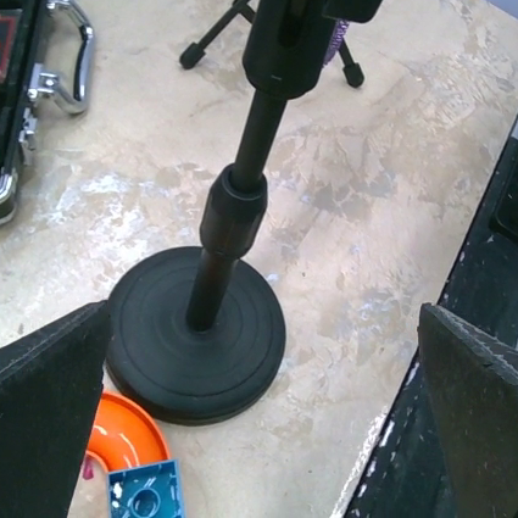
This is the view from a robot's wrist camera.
What distance is the round-based stand seen at (195, 337) from the robot's fingertips in millimeters? Tell me briefly.

Close to 165 millimeters.

